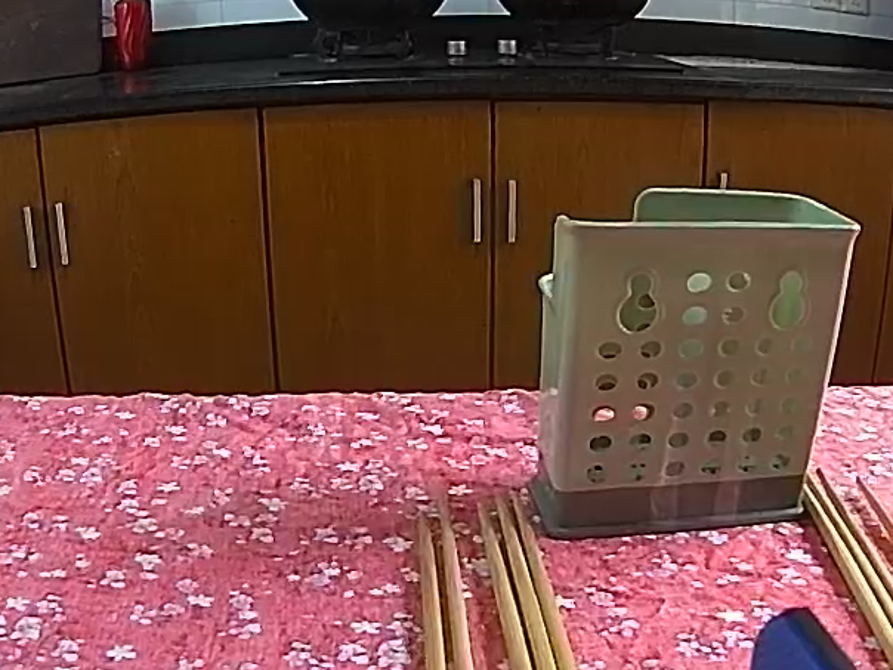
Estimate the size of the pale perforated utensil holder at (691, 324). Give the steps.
True size ≈ 15.8 cm
Opposite edges: (688, 526), (702, 189)
Apparent size = √((702 - 688)² + (526 - 189)²) = 337 px
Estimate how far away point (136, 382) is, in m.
1.612
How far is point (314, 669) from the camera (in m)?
0.322
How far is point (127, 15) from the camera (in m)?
1.831
